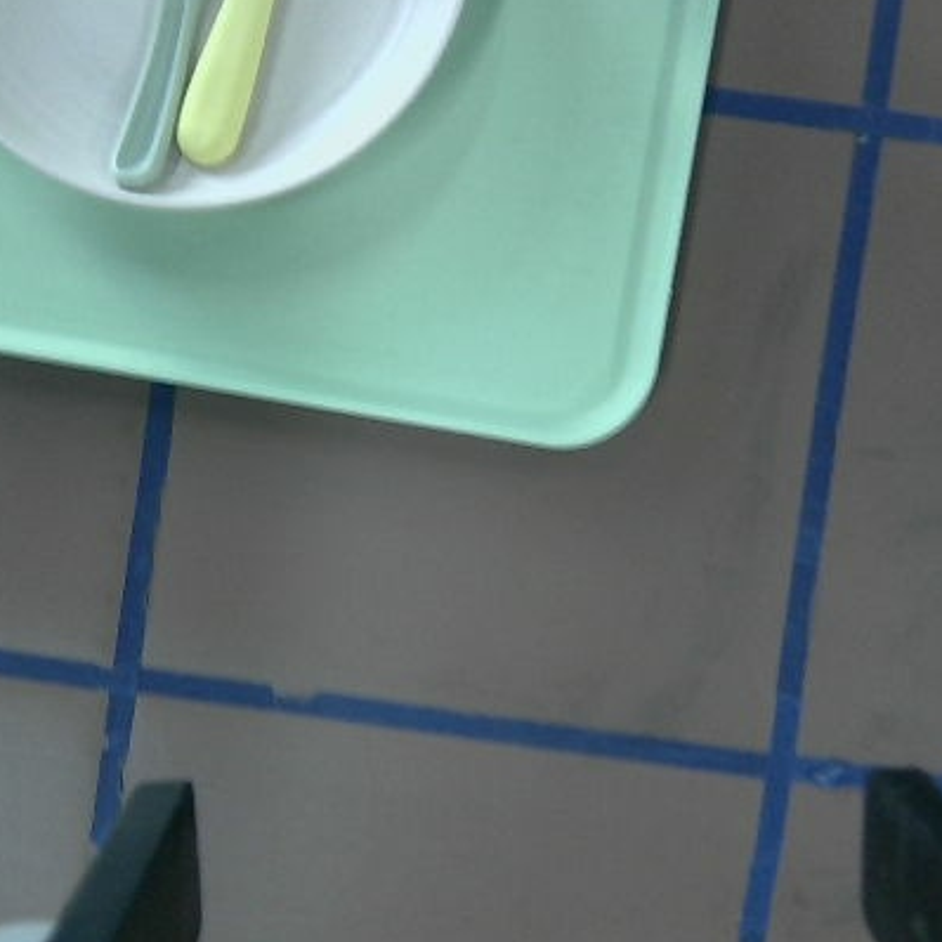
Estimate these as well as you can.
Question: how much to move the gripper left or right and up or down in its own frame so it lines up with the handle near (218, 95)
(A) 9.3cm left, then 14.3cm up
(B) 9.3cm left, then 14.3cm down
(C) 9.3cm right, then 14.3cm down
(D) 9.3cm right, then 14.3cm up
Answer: A

